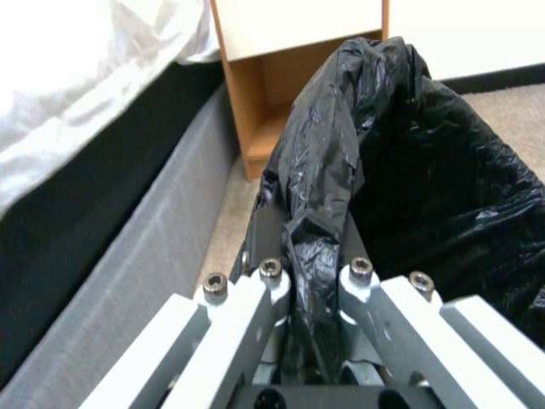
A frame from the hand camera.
spatial distance pixel (88, 45) to the bag at (398, 147): 38.2 cm
range offset pixel (19, 61) behind the bag at (398, 147): 10.3 cm
Distance (pixel (174, 238), pixel (49, 222)): 22.0 cm
pixel (102, 40)-to-pixel (174, 238) depth gap: 18.2 cm
distance from camera to pixel (88, 45): 35.0 cm
point-to-point distance pixel (19, 61)–pixel (102, 40): 11.1 cm
lens-to-pixel (206, 254) distance: 66.6 cm
